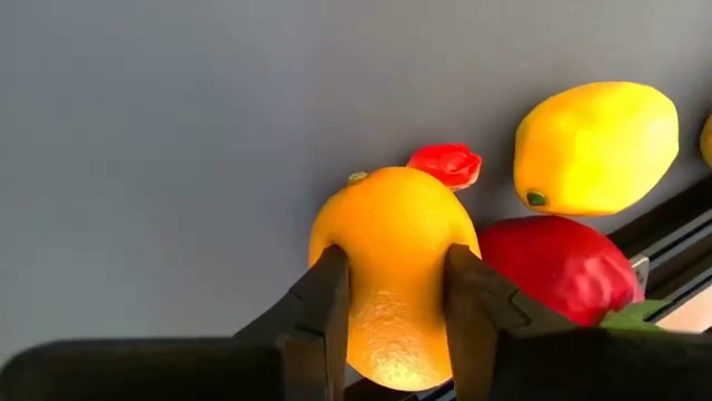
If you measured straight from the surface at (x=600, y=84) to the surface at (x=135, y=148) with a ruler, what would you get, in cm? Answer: 14.4 cm
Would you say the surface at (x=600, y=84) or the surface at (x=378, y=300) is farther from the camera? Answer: the surface at (x=600, y=84)
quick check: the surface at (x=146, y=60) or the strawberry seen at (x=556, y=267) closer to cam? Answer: the surface at (x=146, y=60)
